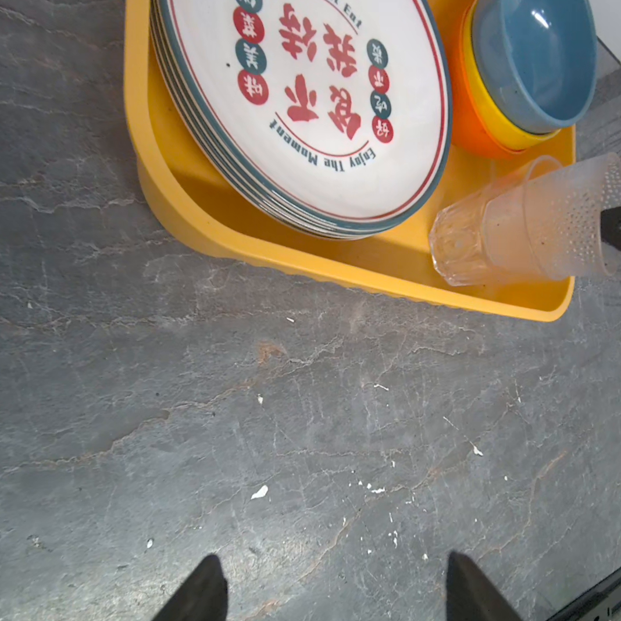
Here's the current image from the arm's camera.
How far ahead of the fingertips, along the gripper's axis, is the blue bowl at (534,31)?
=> 31.6 cm
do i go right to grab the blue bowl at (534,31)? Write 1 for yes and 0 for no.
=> 1
